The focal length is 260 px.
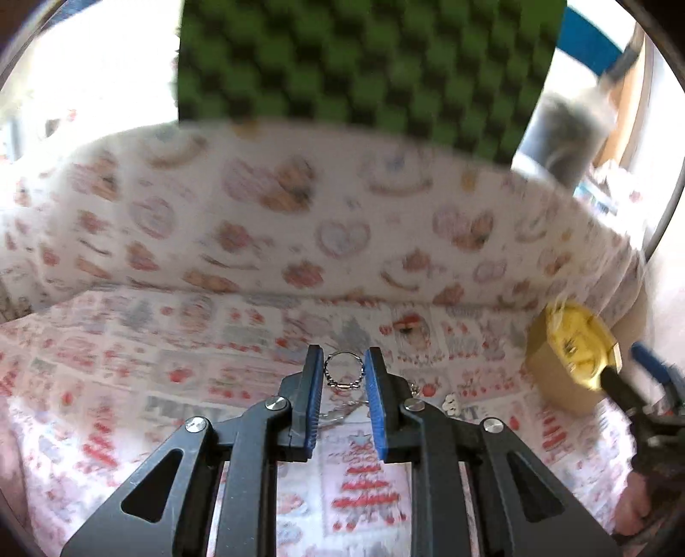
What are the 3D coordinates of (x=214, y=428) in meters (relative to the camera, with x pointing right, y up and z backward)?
(-0.041, -0.046, -0.069)

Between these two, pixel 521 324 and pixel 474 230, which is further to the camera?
pixel 521 324

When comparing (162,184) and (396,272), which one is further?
(396,272)

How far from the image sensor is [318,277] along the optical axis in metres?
0.196

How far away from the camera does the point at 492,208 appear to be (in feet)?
0.513

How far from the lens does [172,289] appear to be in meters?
0.188

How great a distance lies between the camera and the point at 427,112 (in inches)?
3.66

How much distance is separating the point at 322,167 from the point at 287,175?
0.020m

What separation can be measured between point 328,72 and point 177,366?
7.32 inches

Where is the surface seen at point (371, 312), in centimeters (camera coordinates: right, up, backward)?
(2.6, -2.1, -21.3)

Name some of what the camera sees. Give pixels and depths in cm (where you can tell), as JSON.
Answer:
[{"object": "silver chain", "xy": [343, 409]}, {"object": "small white charm", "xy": [450, 403], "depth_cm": 16.5}, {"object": "small silver ring", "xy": [343, 372]}]

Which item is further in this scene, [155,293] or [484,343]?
[484,343]

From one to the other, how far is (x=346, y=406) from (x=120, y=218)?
20.4cm

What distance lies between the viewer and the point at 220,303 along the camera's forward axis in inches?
7.45

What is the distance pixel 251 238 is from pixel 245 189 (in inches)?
1.40

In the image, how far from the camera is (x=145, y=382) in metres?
0.131

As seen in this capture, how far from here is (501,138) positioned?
100mm

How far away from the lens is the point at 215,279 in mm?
186
